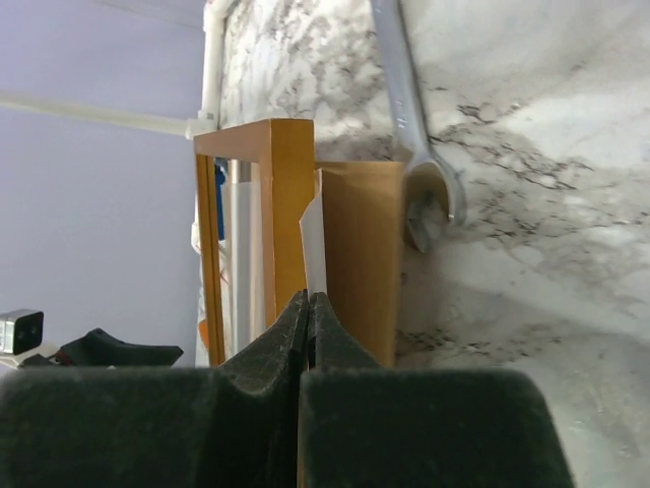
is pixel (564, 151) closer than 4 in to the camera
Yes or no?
No
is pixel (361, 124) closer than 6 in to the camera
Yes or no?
No
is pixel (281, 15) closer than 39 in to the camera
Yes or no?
Yes
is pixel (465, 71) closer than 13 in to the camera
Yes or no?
Yes
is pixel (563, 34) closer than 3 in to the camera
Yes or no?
No
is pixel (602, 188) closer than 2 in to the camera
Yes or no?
No
